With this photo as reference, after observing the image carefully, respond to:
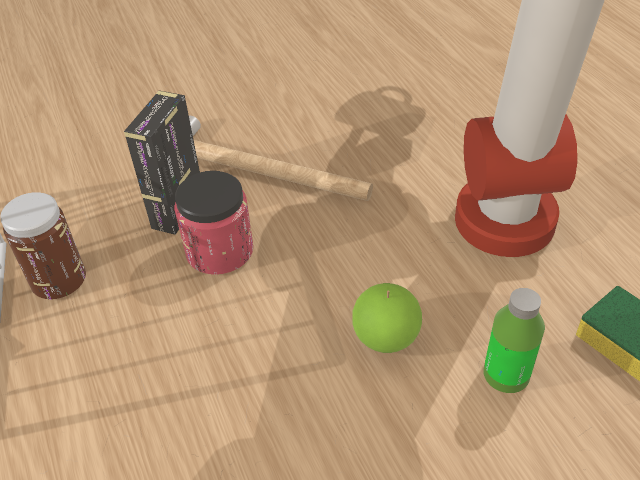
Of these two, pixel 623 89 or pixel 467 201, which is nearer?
pixel 467 201

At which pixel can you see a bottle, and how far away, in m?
(514, 342), 0.752 m

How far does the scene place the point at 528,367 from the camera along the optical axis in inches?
30.93

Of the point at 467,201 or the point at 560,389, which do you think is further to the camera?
the point at 467,201

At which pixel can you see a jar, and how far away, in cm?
(43, 245), 86.1 cm

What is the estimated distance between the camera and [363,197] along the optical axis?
1.022 meters

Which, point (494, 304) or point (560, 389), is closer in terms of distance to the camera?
point (560, 389)

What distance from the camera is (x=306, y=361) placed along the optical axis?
33.61 inches

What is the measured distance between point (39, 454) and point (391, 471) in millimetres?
368

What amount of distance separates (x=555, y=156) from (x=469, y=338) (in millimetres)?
233

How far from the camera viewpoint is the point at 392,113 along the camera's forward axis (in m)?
1.171

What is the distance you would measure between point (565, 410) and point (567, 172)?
0.274 m

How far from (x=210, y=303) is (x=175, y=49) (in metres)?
0.593

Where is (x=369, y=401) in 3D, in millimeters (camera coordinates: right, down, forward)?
(54, 176, 815)

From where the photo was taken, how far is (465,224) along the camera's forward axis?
95.7 centimetres

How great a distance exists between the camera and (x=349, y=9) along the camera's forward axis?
1398mm

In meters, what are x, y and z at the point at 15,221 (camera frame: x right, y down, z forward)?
(-0.346, -0.021, 0.849)

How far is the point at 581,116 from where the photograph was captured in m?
1.149

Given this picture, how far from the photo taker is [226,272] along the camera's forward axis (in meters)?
0.943
